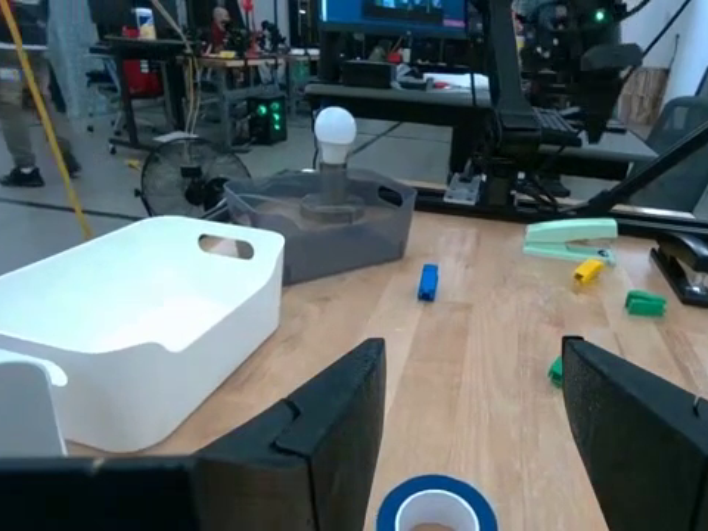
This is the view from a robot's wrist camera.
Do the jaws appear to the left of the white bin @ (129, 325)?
No

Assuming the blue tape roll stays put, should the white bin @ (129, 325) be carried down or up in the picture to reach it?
Down

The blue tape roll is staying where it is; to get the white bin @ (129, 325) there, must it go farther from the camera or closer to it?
Closer

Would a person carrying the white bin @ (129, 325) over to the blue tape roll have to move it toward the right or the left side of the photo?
Right

